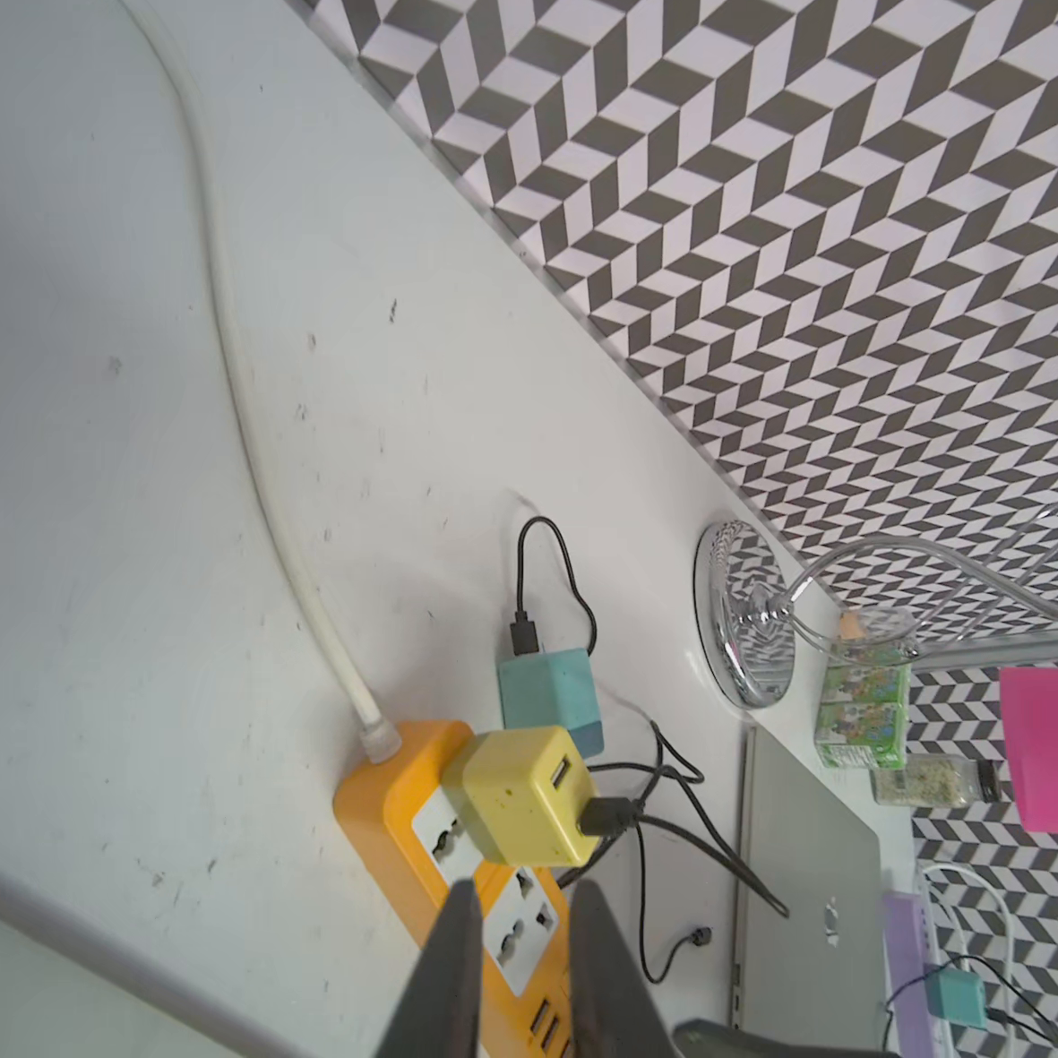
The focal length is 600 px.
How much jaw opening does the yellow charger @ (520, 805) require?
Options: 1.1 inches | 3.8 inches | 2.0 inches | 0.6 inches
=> 2.0 inches
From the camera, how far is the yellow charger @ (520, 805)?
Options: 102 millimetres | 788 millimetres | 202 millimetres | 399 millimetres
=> 202 millimetres
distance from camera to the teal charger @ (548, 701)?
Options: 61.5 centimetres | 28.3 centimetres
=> 28.3 centimetres
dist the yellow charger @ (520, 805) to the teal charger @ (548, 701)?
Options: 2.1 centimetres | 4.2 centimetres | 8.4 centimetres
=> 8.4 centimetres
